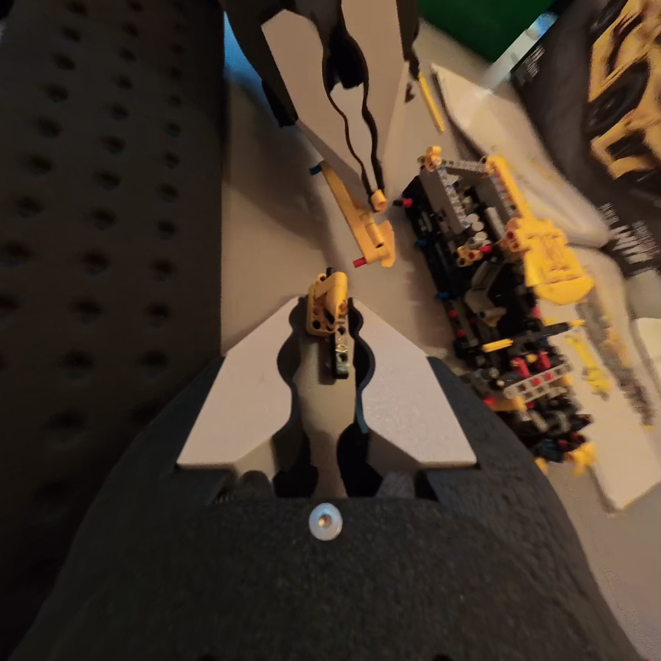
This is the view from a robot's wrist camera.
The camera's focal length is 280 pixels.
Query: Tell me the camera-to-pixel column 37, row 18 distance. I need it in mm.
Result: 136 mm
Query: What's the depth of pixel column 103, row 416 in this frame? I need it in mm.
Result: 101 mm
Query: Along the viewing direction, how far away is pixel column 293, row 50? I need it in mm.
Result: 137 mm
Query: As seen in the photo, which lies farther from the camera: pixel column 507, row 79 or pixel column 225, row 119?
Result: Pixel column 507, row 79
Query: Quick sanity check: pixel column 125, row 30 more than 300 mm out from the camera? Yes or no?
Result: No
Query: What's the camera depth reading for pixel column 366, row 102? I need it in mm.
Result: 144 mm
